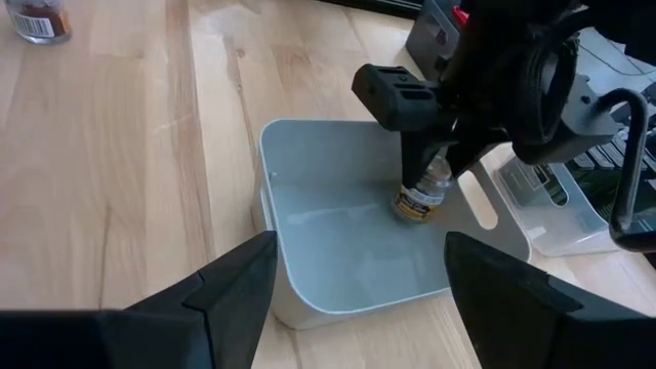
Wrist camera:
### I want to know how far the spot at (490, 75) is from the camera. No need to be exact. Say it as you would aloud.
two hundred seven millimetres

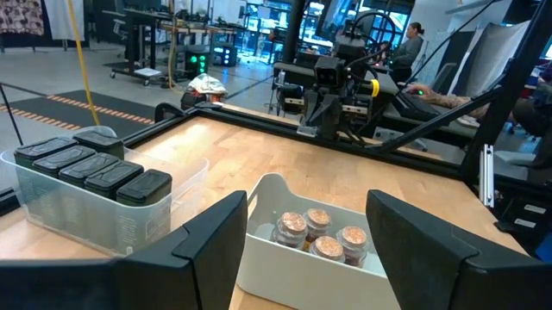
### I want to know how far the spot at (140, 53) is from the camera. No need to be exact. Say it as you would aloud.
four thousand four hundred fifty-two millimetres

